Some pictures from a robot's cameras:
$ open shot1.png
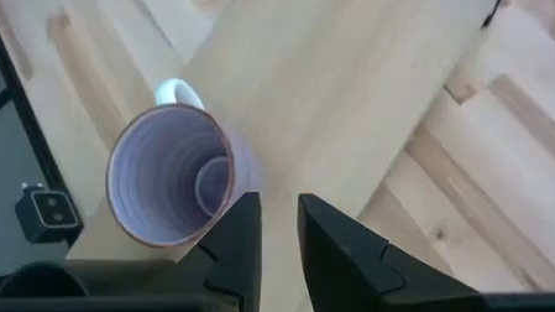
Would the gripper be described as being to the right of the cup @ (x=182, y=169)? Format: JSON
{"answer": true}

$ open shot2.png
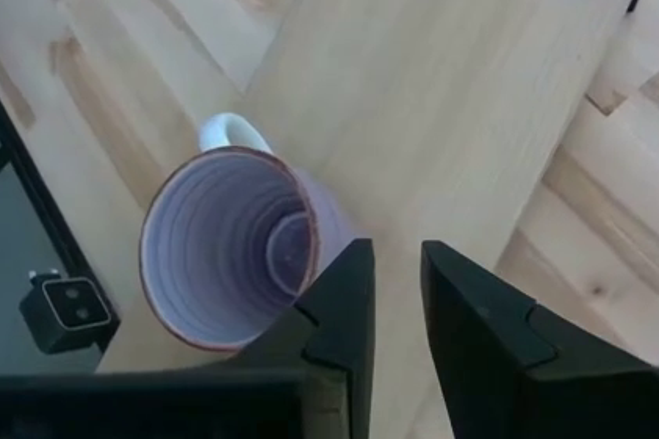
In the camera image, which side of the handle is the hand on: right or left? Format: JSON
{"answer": "right"}

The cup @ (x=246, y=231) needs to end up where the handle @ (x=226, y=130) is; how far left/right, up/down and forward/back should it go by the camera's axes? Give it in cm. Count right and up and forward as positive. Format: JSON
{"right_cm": -0.3, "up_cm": 5.4, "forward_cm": -3.3}

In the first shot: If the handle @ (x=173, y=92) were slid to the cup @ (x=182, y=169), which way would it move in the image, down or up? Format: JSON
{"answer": "down"}

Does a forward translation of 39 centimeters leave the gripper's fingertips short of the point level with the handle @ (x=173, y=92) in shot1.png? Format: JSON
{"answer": false}

